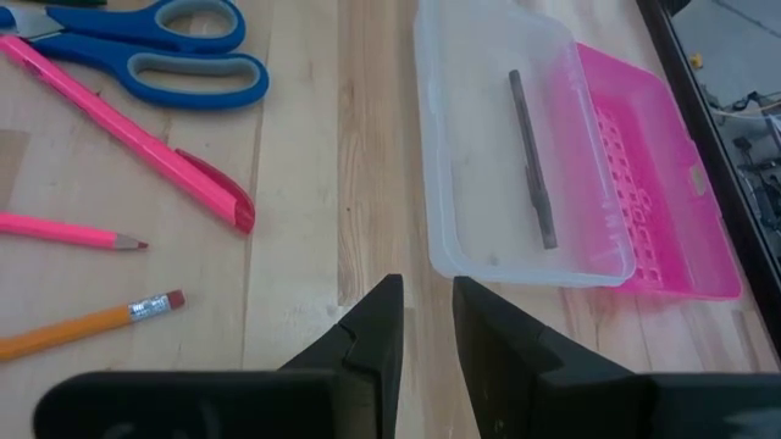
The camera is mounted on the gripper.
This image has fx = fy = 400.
Aligning the TCP with the black pen at pixel column 538, row 193 requires a shift to the right.
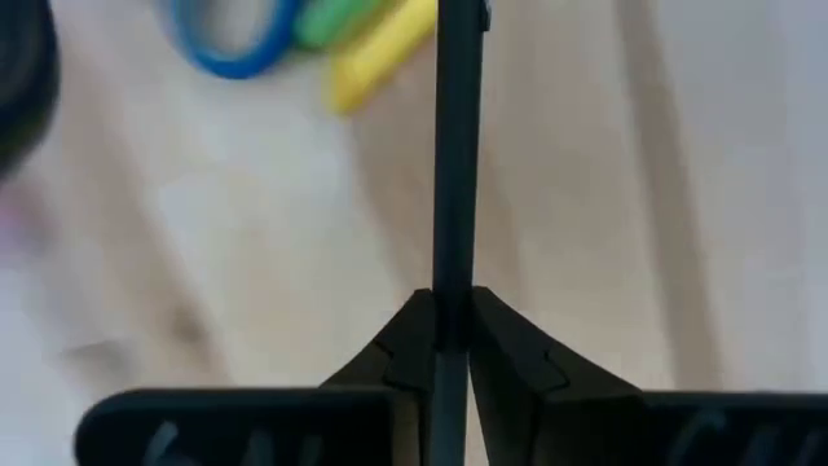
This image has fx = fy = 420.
Aligning the TCP with the yellow pencil requires a shift to the left.
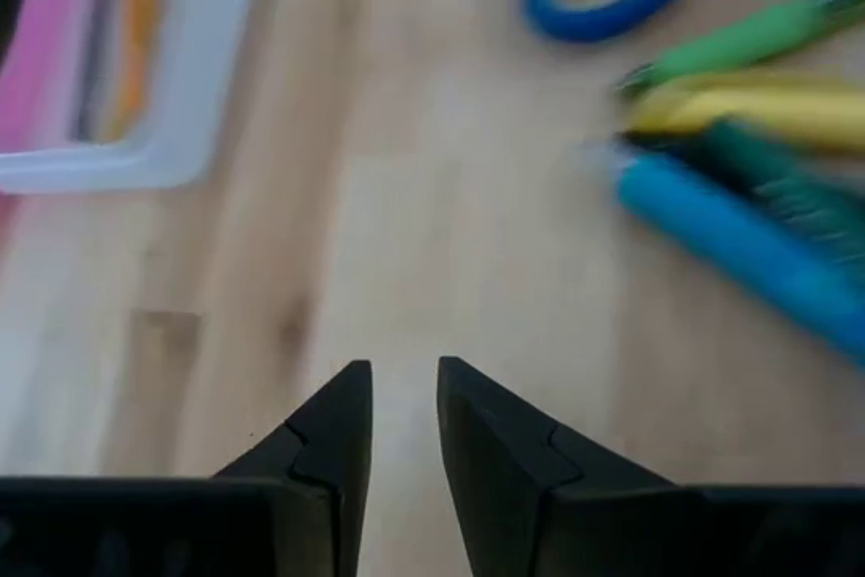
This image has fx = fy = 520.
Aligning the TCP with the blue pen at pixel column 763, row 255 requires a shift to the right.
